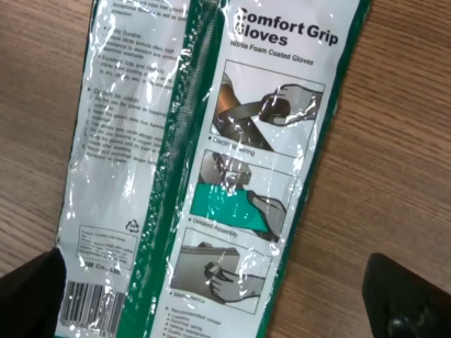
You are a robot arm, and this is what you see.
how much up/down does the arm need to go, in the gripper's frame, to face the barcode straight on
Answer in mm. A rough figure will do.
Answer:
down by 111
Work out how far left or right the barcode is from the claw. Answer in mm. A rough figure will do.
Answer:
left by 75
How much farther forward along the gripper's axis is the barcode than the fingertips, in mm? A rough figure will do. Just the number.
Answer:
81
